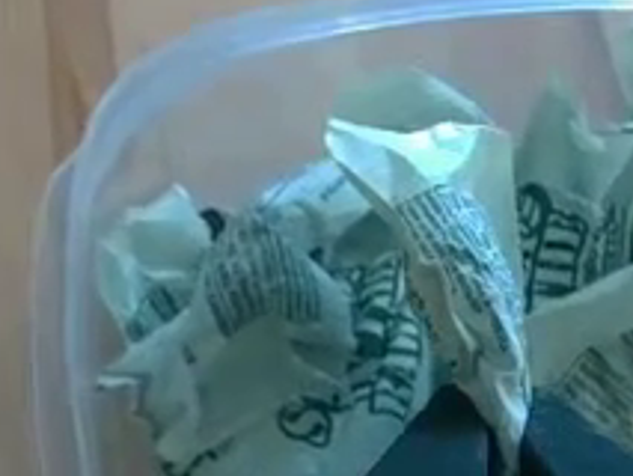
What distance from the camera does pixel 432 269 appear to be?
0.10 metres

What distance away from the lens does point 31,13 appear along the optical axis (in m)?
0.18

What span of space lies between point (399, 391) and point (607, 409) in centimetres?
2.7

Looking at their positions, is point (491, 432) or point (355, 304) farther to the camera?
point (355, 304)

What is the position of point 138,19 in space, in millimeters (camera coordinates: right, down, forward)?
(-32, -40, 182)

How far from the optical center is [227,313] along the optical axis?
115mm

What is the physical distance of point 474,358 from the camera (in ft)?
0.33

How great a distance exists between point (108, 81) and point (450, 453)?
11.3 centimetres

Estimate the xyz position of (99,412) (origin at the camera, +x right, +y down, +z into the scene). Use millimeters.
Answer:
(-25, 21, 117)

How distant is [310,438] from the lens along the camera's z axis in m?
0.11

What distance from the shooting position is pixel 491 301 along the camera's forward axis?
0.332 ft

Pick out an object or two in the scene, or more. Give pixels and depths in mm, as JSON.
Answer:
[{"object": "packet", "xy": [444, 218], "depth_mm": 106}]

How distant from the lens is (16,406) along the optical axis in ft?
0.50

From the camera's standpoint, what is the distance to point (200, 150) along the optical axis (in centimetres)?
17.0
